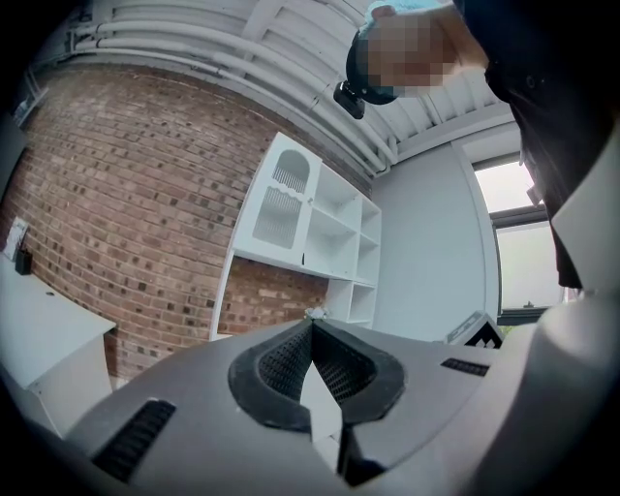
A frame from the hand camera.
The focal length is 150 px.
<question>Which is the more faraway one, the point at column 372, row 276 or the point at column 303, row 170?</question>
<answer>the point at column 372, row 276</answer>
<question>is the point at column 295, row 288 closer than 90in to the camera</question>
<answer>yes</answer>
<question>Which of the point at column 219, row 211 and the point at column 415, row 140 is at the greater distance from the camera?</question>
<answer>the point at column 415, row 140</answer>
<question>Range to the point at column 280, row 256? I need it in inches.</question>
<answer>~23.4in</answer>
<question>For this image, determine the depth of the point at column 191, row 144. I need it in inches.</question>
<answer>~25.3in</answer>
